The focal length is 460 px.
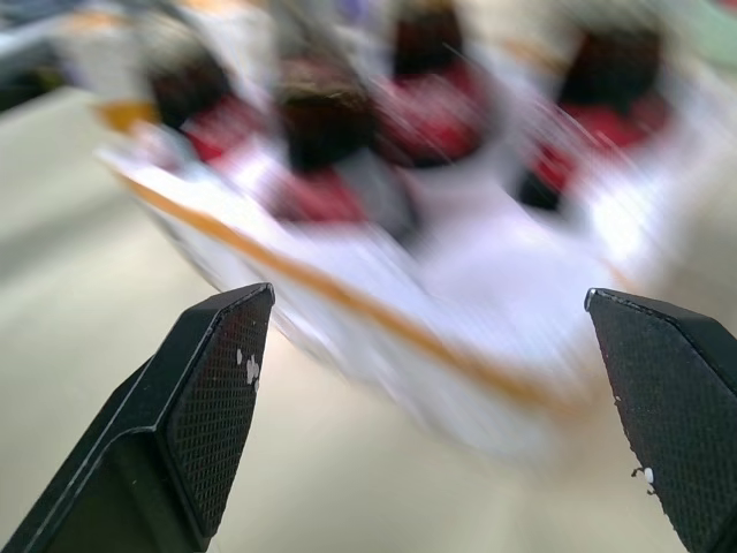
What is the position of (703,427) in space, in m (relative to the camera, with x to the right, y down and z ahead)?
(0.050, 0.022, 0.065)

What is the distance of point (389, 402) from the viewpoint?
0.22 metres

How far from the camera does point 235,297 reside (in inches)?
3.40

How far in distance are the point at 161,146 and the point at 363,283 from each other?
0.14 m

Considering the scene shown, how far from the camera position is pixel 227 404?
0.247ft

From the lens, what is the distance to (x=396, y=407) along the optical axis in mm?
221

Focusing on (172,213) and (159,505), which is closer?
(159,505)

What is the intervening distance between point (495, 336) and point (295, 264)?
0.08 metres

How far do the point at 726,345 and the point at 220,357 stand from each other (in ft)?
0.26

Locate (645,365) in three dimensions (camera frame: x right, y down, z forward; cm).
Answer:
(5.0, 1.6, 8.0)

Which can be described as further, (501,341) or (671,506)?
(501,341)

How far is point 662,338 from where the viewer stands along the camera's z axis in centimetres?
7.5

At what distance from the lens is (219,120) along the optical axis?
226 millimetres

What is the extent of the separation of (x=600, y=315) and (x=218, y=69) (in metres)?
0.21

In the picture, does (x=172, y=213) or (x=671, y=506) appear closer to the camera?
(x=671, y=506)

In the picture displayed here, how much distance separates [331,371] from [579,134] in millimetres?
160

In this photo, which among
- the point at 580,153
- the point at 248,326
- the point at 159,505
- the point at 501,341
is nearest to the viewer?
the point at 159,505

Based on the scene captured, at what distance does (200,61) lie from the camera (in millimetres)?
218

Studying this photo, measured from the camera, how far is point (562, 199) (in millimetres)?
182

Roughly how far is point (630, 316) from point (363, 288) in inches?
3.26

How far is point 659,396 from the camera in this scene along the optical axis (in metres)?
0.08

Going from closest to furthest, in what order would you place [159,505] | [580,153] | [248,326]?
1. [159,505]
2. [248,326]
3. [580,153]

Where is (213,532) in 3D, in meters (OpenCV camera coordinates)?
(-0.023, 0.040, 0.069)
